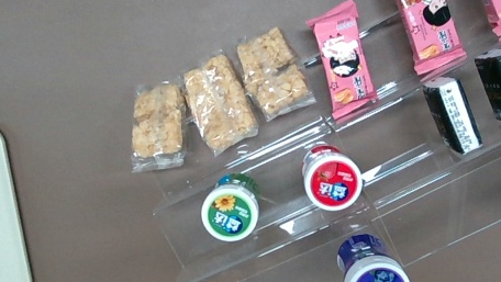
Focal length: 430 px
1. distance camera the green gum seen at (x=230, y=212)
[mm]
It's roughly 413 millimetres from the lens.
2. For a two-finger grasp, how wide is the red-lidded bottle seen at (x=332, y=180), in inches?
It's about 2.2 inches across.
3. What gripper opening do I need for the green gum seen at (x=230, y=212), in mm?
It measures about 56 millimetres.
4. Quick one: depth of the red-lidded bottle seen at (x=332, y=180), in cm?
Estimated at 40.6 centimetres.
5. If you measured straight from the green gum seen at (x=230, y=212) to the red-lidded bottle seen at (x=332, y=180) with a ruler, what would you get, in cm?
The distance is about 10.3 centimetres.
